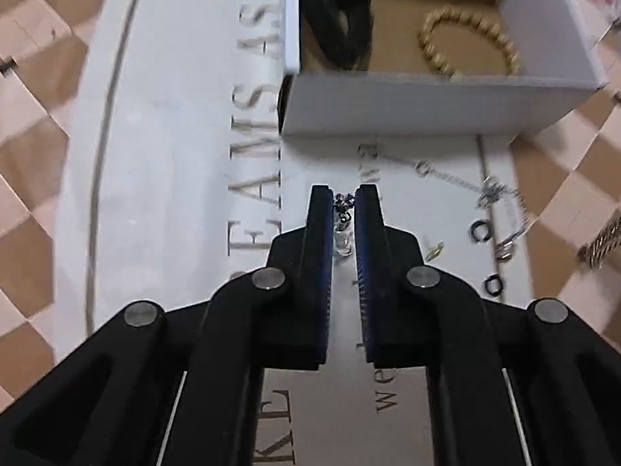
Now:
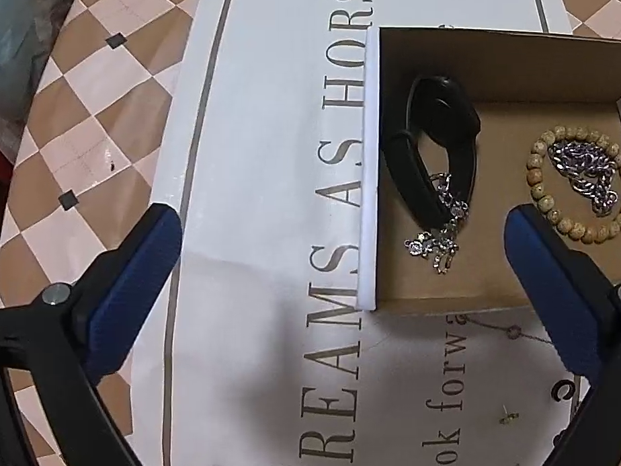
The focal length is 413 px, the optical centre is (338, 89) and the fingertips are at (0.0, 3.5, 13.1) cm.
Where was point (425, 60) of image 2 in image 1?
out of view
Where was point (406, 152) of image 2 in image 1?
out of view
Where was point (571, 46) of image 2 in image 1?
out of view
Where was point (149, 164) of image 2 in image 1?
[88, 28]
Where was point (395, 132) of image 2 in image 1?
out of view
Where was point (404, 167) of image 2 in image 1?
[316, 4]
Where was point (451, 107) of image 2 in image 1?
out of view
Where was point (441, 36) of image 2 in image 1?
out of view
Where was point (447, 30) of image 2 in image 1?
out of view
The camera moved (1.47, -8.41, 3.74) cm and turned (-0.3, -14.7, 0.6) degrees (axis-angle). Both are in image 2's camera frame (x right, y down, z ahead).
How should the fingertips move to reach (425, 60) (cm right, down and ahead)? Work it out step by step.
Same point in image 1: out of view, so can't triangulate
Estimated depth: about 19.8 cm
Right of the camera = (x - centre x) * depth / focal length = (425 - 338) * 19.8 / 413 = 4.2 cm
Down from the camera = (y - centre y) * depth / focal length = (60 - 89) * 19.8 / 413 = -1.4 cm
From the fingertips = (right, down, depth) - fingertips = (4.2, -1.4, 19.8) - (0.0, 3.5, 13.1) = (4.2, -4.9, 6.7) cm
Between the fingers? no
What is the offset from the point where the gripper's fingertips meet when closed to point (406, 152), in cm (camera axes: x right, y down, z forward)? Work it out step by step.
Same point in image 1: out of view, so can't triangulate
Estimated depth: about 18.6 cm
Right of the camera = (x - centre x) * depth / focal length = (406 - 338) * 18.6 / 413 = 3.1 cm
Down from the camera = (y - centre y) * depth / focal length = (152 - 89) * 18.6 / 413 = 2.8 cm
From the fingertips = (right, down, depth) - fingertips = (3.1, 2.8, 18.6) - (0.0, 3.5, 13.1) = (3.1, -0.7, 5.5) cm
Between the fingers? no
